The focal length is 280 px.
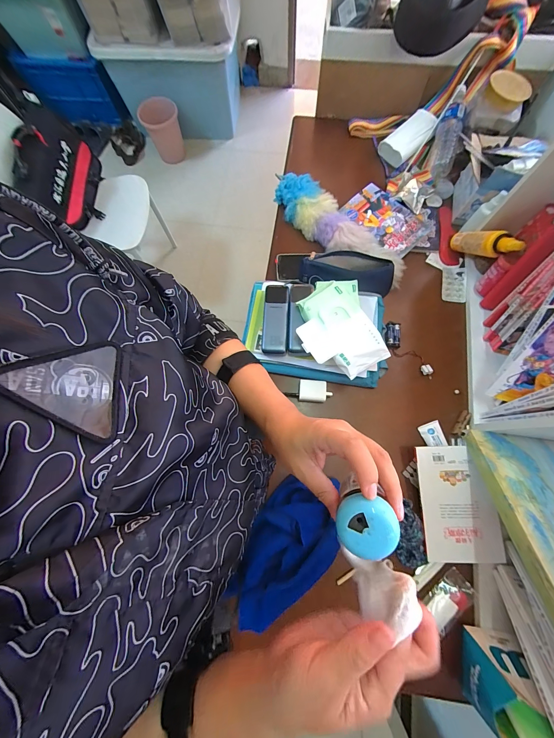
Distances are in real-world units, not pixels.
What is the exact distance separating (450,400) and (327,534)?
0.389m

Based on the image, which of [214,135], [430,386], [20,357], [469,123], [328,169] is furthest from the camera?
[214,135]

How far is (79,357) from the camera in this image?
17.3cm

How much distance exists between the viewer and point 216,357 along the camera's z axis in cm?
34.3

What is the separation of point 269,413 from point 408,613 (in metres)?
0.189

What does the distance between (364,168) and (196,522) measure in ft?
3.329

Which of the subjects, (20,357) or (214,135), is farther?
(214,135)

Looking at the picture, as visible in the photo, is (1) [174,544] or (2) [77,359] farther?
(1) [174,544]

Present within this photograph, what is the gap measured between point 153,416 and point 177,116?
2.533 metres

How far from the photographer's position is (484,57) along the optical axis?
2.184 feet

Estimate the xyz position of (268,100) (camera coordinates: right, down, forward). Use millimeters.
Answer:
(-56, -1803, 1852)

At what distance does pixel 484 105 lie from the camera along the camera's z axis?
66.4cm

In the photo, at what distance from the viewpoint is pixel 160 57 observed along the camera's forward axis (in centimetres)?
169.7

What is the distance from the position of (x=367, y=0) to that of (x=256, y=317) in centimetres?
74.5

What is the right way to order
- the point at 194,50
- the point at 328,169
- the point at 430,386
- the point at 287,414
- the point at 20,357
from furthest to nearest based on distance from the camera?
the point at 194,50 → the point at 328,169 → the point at 430,386 → the point at 287,414 → the point at 20,357

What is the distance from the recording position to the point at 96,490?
0.159m

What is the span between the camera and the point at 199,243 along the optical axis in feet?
5.773

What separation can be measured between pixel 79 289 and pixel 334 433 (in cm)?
21.3

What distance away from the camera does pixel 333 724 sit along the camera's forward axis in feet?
0.567

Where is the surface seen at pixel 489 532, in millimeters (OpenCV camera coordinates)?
(404, 312, 525)

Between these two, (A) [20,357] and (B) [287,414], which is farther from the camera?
(B) [287,414]

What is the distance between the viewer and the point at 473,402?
60.4cm

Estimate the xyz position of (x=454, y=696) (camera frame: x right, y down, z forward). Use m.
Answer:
(0.317, 0.583, 0.492)
